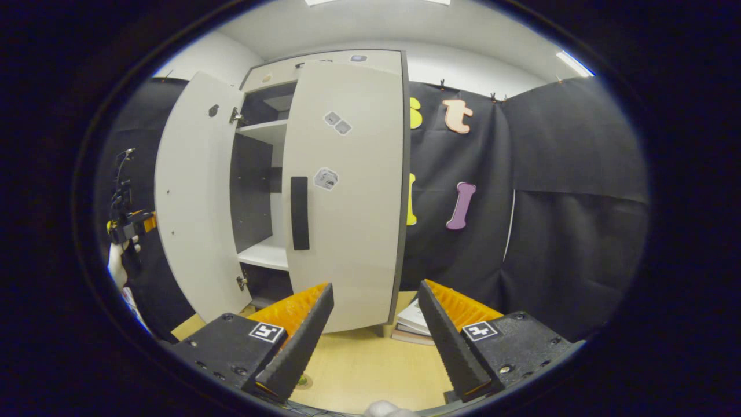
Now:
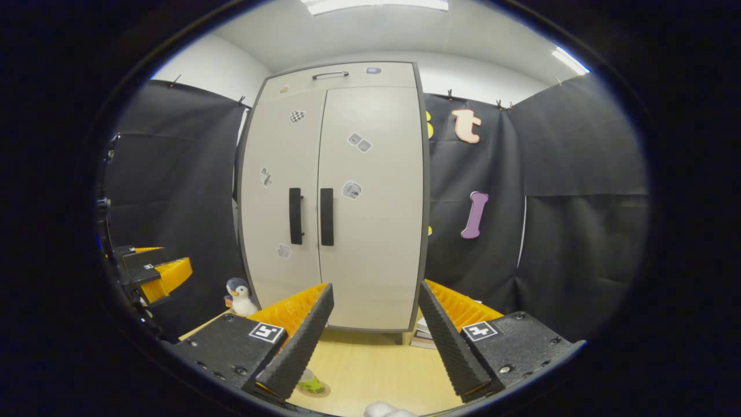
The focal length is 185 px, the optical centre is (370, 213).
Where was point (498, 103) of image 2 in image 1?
[492, 95]
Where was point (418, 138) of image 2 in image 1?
[399, 126]
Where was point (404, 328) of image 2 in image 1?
[384, 321]
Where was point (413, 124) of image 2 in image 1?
[395, 109]
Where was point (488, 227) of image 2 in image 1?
[474, 219]
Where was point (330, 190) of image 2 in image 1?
[304, 179]
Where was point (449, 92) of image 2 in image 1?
[441, 82]
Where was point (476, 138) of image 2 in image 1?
[466, 128]
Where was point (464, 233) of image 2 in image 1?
[449, 223]
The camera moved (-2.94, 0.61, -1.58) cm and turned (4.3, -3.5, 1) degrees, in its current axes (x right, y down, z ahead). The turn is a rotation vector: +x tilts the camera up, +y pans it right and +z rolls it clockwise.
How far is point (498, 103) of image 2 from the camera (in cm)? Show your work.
Same point in image 1: (492, 95)
Lens distortion: too large to triangulate
Estimated depth ≈ 84.0 cm
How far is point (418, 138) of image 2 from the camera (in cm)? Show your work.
Same point in image 1: (399, 126)
Lens distortion: too large to triangulate
Estimated depth ≈ 40.3 cm
